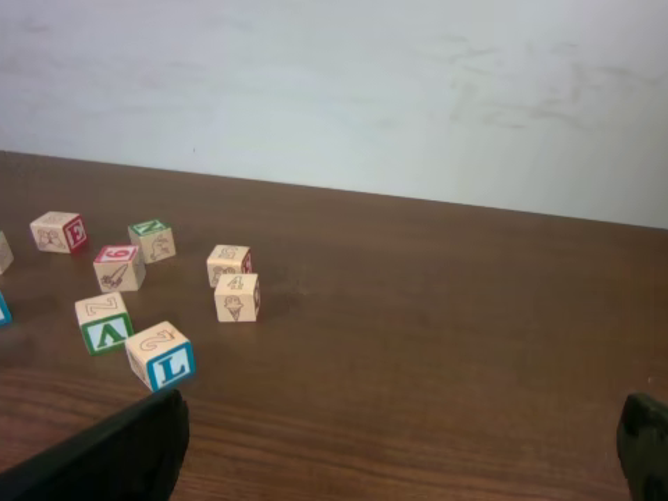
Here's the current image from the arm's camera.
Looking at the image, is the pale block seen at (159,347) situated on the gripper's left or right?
Left
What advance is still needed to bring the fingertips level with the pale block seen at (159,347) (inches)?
About 6.8 inches
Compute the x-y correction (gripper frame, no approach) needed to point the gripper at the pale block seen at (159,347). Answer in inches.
Left 6.4 inches / down 4.5 inches
